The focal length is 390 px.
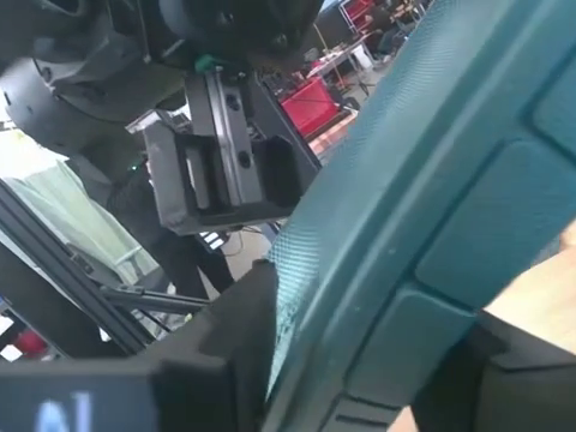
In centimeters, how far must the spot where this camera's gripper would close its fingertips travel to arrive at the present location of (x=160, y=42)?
10.8

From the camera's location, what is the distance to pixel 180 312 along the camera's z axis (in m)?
0.533

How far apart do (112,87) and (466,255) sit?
0.162 metres

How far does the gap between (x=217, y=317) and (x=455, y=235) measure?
0.044 meters

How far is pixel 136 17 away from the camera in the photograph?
0.148 metres

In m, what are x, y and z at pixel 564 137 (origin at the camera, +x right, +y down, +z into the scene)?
(0.039, -0.011, 0.054)

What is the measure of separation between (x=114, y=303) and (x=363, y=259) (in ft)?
1.782

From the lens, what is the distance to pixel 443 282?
6.5cm

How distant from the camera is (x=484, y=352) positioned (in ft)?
0.195

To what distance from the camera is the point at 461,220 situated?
0.200ft

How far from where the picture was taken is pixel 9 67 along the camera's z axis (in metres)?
0.186

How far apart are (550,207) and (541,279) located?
8.07 inches

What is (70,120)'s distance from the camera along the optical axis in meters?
0.193

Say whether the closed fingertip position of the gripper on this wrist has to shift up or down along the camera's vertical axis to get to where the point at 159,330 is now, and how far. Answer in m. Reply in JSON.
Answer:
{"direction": "down", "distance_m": 0.149}

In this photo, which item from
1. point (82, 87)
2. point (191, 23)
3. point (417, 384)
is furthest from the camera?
point (82, 87)

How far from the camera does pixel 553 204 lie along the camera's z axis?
5.8 centimetres

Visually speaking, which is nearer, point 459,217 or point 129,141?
point 459,217

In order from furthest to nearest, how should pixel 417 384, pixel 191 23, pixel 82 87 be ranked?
pixel 82 87 > pixel 191 23 > pixel 417 384

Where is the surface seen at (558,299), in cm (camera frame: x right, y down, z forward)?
(14.9, 4.6, 20.8)

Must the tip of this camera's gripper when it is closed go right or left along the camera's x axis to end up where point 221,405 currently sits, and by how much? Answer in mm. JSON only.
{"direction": "left", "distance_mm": 23}

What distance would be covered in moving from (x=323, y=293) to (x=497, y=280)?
0.099 ft

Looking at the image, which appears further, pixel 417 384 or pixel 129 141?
pixel 129 141

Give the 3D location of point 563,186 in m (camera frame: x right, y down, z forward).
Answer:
(0.041, -0.004, 0.057)

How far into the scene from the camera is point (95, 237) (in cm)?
254.5

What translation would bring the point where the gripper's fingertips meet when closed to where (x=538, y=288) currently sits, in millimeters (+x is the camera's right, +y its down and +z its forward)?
(133, 24, 114)

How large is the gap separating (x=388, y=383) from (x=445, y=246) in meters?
0.031

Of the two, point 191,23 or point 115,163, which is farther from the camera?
point 115,163
